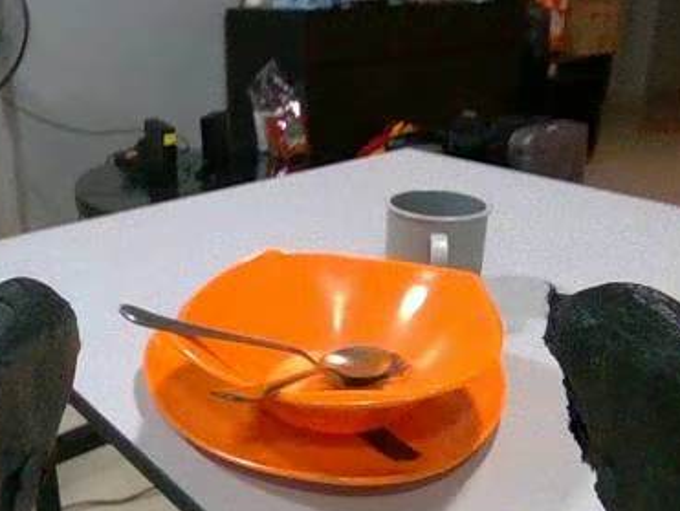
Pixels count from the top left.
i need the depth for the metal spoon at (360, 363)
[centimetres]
42.7 cm
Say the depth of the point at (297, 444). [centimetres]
38.9 cm
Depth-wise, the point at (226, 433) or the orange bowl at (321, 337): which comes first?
the point at (226, 433)
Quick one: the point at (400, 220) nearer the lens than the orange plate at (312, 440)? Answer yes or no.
no
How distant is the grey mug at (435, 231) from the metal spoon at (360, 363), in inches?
5.6 in
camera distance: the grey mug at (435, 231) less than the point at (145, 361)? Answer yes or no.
no
